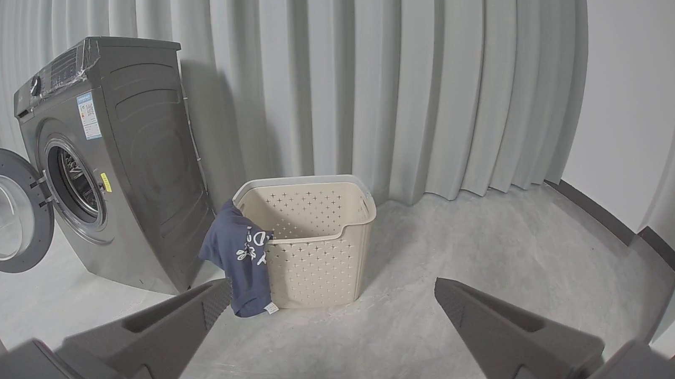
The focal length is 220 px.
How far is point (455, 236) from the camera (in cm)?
89.6
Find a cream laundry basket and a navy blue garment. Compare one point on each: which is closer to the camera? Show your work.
Cream laundry basket: at (320, 219), depth: about 76.1 cm
Navy blue garment: at (233, 244), depth: about 45.4 cm
Compare the depths: 45.4 < 76.1
Closer to the camera: navy blue garment
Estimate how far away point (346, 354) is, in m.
0.49
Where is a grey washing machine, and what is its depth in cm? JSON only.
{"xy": [147, 230], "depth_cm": 50.4}
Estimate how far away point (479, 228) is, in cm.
92.5
